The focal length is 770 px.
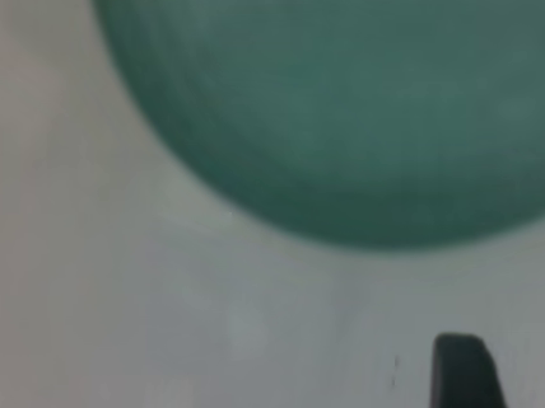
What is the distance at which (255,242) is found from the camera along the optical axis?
0.876 ft

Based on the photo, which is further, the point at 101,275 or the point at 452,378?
the point at 101,275

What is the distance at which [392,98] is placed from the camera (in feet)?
0.763

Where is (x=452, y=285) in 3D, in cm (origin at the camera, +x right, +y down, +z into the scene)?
(5.5, 2.5, 23.4)

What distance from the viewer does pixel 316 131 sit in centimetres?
24.6

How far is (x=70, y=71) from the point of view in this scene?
0.979ft

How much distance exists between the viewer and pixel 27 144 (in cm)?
31.4

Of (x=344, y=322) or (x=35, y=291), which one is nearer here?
(x=344, y=322)

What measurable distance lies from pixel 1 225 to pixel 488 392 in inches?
10.40

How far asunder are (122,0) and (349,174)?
0.099 m

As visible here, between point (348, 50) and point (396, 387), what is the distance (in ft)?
0.354

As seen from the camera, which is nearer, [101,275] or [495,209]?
[495,209]

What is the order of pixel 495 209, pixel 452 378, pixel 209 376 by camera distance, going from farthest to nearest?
pixel 209 376
pixel 495 209
pixel 452 378

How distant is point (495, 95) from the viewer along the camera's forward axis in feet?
0.713

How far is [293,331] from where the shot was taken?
26.4cm

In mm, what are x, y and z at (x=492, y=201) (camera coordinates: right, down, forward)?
(63, -1, 220)

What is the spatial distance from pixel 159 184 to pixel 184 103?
3.6 cm

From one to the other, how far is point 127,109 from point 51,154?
42 millimetres

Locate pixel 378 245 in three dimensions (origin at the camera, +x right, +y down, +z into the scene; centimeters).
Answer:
(3.3, 1.3, 23.6)

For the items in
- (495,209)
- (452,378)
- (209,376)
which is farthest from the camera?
(209,376)

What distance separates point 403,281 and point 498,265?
31mm

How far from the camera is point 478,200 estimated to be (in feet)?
0.728

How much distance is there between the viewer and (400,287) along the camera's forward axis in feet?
0.796
